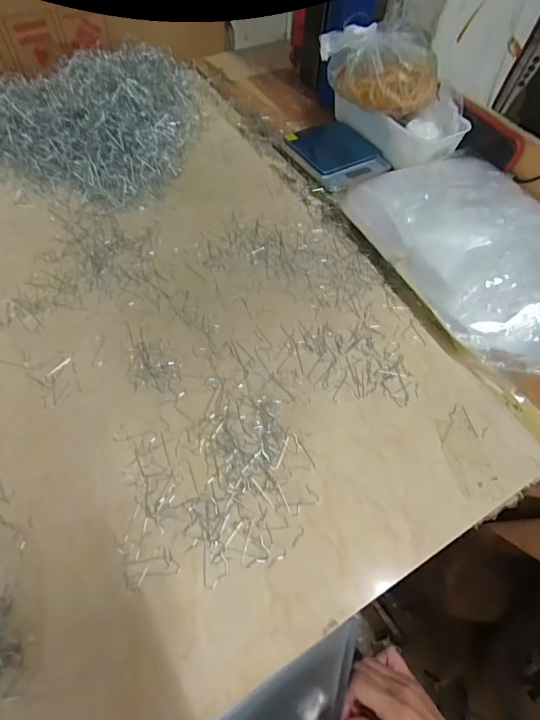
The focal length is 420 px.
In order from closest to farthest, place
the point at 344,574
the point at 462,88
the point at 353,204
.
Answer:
the point at 344,574 → the point at 353,204 → the point at 462,88

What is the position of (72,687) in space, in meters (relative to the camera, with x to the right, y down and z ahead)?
(-0.124, 0.206, 0.262)

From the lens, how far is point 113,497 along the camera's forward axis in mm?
327

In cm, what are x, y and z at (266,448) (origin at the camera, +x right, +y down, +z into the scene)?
(-0.3, 7.5, 35.4)

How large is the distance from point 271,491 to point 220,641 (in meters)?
0.11

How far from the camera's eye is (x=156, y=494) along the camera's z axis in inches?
12.99

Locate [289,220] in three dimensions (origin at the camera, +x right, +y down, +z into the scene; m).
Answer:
(0.024, -0.171, 0.511)

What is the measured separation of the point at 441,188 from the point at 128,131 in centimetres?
39.4

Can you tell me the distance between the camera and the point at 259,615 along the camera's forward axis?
11.49 inches

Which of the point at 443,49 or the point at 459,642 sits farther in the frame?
the point at 459,642

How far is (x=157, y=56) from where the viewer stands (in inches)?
23.24

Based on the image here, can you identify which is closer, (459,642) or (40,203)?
(40,203)

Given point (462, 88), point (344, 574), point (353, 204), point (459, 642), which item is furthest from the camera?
point (459, 642)

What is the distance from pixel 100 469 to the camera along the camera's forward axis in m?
0.34

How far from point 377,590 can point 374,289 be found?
0.959 ft

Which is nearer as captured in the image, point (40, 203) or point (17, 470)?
point (17, 470)

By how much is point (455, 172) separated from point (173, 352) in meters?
0.38

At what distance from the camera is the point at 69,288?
17.23 inches

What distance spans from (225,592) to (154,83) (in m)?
0.62

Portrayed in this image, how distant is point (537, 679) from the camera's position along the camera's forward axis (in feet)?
1.81

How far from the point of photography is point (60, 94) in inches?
20.40

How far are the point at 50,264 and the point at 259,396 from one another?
0.28m

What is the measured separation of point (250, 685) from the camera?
0.27m
